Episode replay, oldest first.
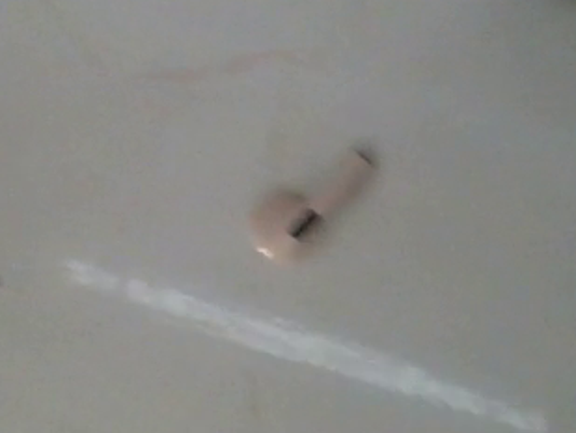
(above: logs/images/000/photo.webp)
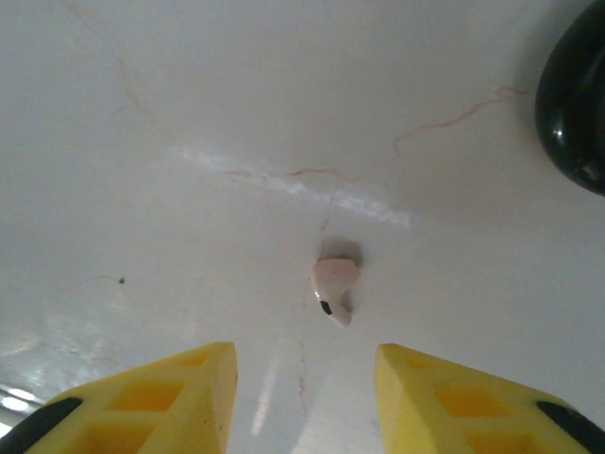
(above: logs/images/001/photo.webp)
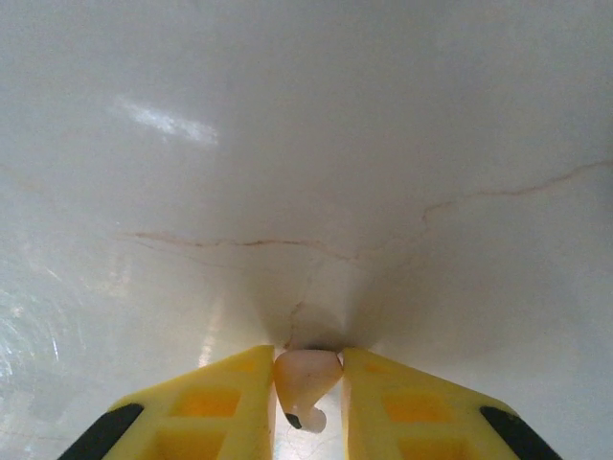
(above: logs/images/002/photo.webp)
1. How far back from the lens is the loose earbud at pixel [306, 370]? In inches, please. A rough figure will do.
3 inches
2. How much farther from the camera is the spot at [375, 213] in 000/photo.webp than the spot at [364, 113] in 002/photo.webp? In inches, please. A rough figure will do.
5 inches
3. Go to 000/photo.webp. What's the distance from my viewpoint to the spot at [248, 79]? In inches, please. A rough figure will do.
7 inches
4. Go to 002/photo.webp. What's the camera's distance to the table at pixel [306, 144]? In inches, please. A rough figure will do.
2 inches
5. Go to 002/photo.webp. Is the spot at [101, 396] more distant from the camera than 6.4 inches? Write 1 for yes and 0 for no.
0
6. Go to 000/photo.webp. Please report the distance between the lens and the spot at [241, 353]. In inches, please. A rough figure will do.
8 inches
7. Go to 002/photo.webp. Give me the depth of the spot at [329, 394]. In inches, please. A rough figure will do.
4 inches
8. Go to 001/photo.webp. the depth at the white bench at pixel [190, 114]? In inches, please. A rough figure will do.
5 inches
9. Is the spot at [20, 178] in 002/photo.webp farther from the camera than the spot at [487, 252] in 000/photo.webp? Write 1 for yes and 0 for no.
0
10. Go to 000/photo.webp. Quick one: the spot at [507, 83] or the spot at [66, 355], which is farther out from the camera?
the spot at [66, 355]
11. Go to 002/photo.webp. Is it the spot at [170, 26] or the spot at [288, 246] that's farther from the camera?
the spot at [288, 246]
